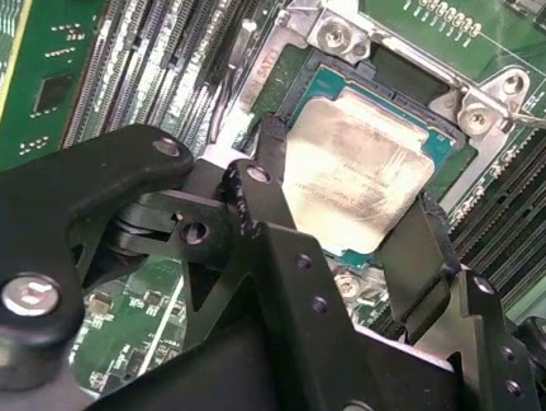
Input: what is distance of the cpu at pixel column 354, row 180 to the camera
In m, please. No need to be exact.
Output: I'd estimate 0.14 m.
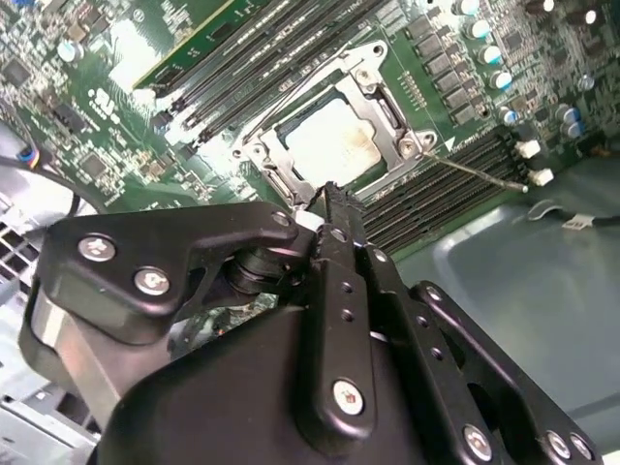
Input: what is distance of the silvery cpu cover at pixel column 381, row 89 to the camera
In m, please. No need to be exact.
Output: I'd estimate 0.20 m.
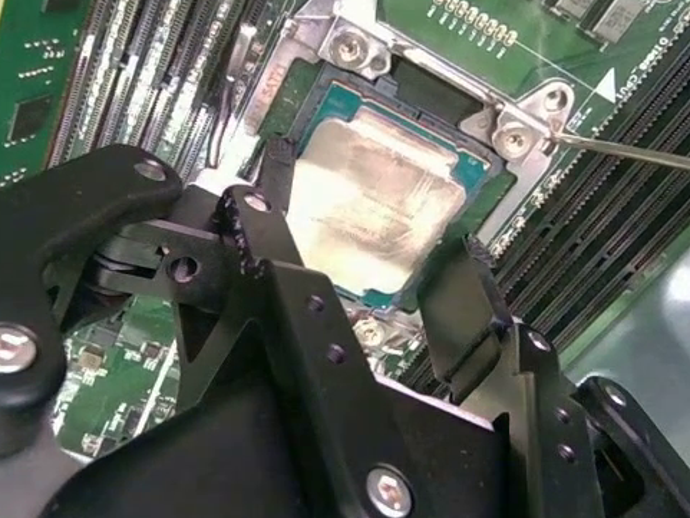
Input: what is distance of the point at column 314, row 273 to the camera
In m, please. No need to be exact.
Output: I'd estimate 0.09 m.
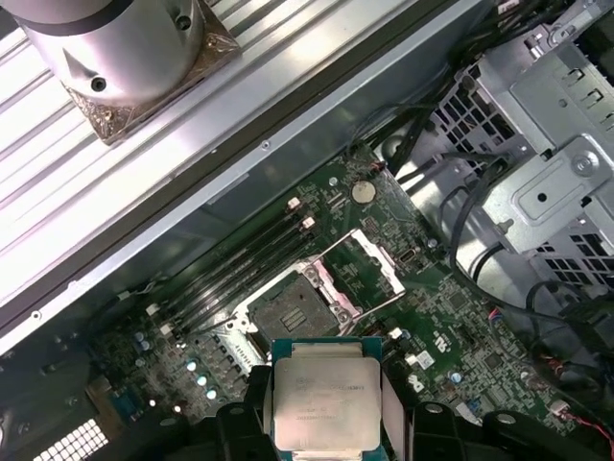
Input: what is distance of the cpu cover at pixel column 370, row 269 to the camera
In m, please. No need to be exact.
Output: I'd estimate 0.33 m.
